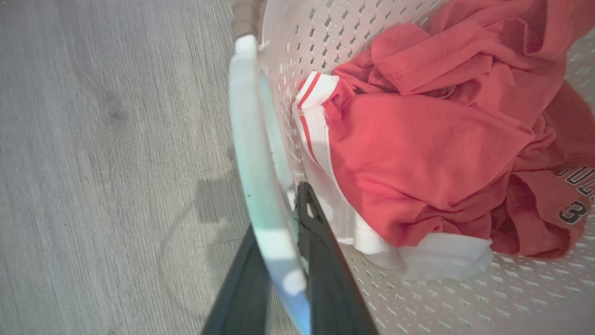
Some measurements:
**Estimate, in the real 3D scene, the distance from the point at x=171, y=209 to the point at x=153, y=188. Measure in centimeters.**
3 cm

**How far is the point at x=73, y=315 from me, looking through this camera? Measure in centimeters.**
25 cm

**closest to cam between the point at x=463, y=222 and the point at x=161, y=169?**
the point at x=463, y=222

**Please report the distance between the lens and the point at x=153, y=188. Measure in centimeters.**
25 cm

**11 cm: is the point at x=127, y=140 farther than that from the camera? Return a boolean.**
true

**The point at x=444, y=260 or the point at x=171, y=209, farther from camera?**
the point at x=171, y=209

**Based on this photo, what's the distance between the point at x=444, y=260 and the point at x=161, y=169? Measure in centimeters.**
28 cm

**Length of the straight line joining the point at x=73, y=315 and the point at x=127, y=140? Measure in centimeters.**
22 cm

